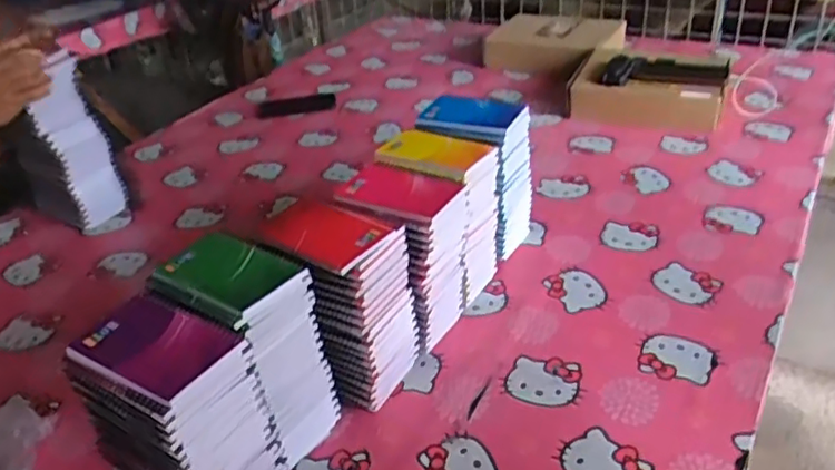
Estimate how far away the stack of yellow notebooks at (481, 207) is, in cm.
88.6
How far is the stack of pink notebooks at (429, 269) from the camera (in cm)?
81.3
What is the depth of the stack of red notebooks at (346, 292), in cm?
76.0
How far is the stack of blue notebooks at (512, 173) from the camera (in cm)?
97.3
